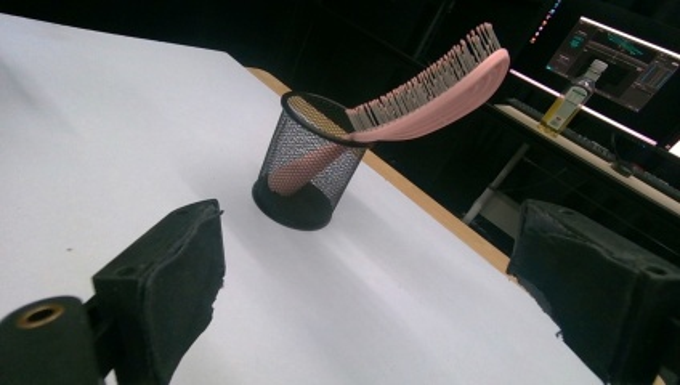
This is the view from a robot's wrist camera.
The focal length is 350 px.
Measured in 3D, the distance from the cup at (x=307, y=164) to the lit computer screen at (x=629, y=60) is 1504 mm.
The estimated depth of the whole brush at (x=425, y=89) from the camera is 236 mm.
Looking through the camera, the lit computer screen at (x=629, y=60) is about 1244 mm away.
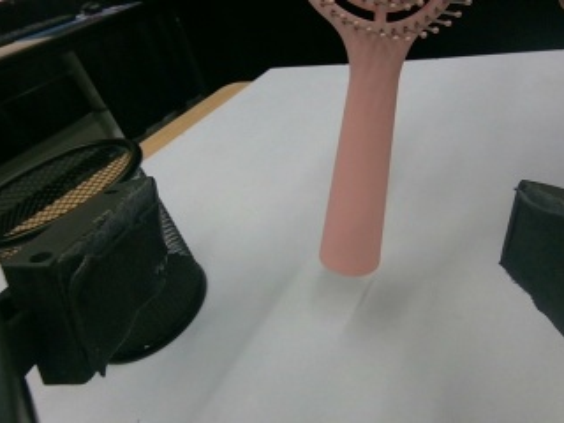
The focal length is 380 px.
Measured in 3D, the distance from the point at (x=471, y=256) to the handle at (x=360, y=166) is 101 mm.
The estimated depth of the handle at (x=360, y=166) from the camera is 163 mm.
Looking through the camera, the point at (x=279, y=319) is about 217 mm away.
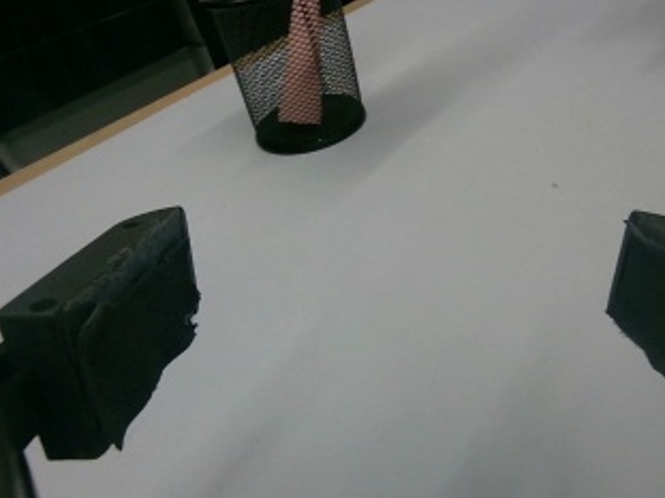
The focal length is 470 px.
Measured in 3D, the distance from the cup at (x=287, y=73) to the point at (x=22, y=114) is 1594 mm.
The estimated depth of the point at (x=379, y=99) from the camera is 364 mm.
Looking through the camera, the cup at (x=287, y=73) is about 290 mm away.
